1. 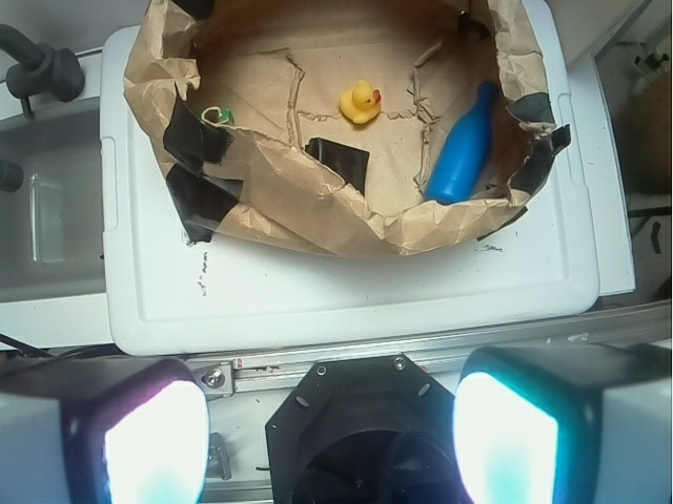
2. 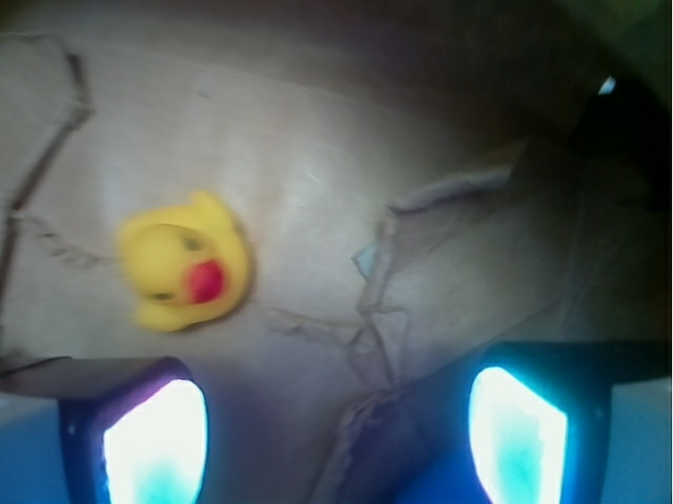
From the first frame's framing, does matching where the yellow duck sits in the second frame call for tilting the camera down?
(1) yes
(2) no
2
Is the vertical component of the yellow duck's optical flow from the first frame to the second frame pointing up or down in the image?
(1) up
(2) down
2
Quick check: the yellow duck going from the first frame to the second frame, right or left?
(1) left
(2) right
1
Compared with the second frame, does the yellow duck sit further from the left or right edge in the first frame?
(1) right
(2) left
2
